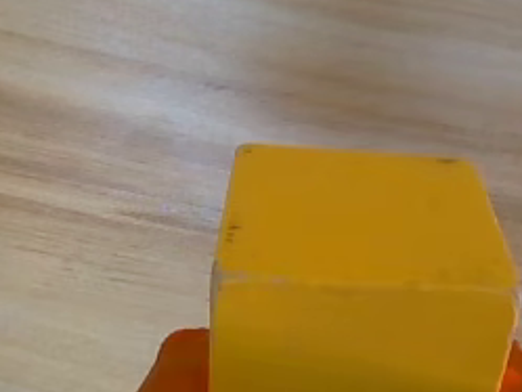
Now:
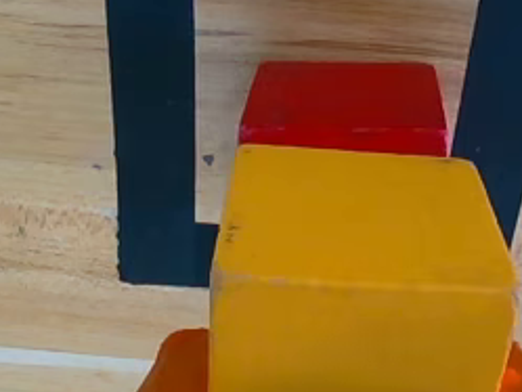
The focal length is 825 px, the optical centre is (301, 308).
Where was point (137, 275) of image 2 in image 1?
out of view
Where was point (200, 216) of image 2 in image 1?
out of view
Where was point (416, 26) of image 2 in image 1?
out of view
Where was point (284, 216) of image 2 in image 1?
moved
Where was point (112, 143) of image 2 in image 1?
out of view
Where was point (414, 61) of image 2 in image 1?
out of view
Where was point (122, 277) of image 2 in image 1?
out of view
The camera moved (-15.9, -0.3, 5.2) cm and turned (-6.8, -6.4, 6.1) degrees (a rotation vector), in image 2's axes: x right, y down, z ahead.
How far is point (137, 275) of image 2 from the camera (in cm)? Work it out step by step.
In image 1: out of view, so can't triangulate
Depth by eye ≈ 22.3 cm
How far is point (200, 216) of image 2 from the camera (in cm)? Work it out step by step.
In image 1: out of view, so can't triangulate
Depth by eye ≈ 21.2 cm
